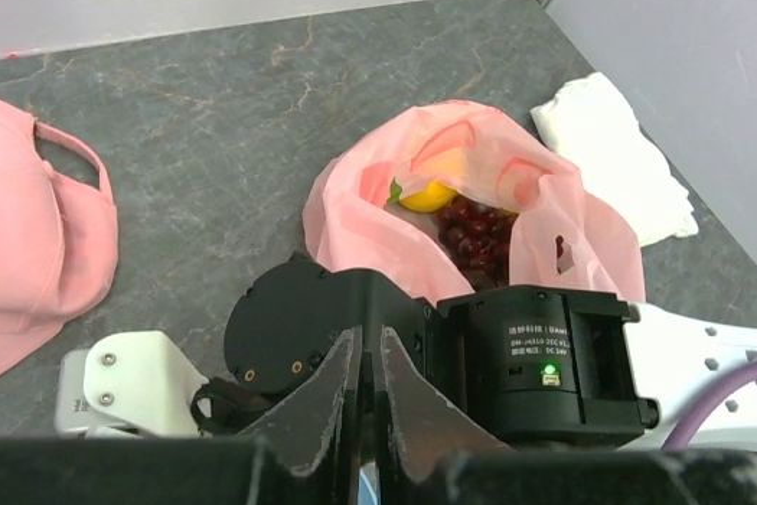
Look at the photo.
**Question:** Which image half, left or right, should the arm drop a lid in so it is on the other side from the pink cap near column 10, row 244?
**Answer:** right

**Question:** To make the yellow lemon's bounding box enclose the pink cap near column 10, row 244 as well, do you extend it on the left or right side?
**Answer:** left

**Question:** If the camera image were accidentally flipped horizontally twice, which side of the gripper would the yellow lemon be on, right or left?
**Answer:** right

